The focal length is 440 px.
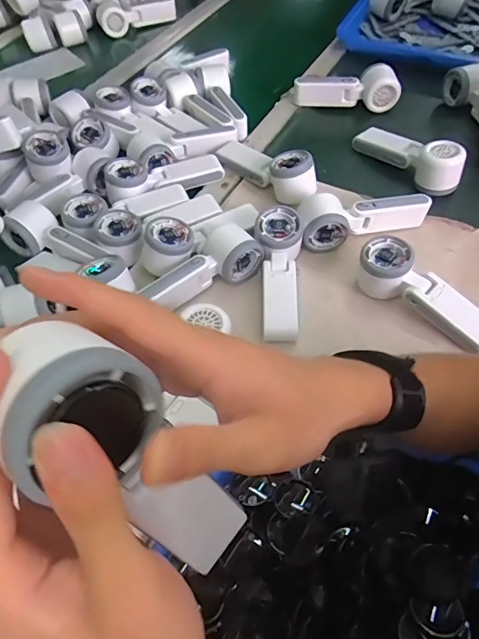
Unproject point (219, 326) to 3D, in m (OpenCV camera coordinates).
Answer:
(-0.021, 0.007, 0.461)

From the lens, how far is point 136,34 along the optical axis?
96.1cm

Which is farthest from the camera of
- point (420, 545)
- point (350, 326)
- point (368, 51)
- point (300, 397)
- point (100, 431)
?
point (368, 51)

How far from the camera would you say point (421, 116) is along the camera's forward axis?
75.6cm

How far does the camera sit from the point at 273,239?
0.527 m

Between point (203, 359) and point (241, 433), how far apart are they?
35 mm

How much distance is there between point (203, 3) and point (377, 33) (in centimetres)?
44.9

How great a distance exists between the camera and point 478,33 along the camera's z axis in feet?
2.727

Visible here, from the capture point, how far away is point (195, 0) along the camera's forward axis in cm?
105.9

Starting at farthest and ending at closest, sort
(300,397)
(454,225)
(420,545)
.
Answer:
(454,225)
(420,545)
(300,397)

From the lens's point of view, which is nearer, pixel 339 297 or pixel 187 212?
pixel 339 297

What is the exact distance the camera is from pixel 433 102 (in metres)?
0.751

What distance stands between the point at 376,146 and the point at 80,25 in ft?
2.194

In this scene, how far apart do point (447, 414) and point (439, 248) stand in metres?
0.295

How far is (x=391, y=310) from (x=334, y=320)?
0.225 feet

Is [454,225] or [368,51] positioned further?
[368,51]

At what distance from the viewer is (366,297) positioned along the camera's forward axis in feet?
1.735

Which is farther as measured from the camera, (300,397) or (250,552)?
(250,552)

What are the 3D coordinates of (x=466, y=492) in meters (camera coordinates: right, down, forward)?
(0.195, 0.148, 0.381)

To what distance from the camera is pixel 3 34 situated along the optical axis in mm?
958

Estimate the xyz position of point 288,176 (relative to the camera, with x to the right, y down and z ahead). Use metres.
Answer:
(0.065, -0.188, 0.584)

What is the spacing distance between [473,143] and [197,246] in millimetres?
444

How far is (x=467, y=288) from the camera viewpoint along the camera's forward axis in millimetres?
544
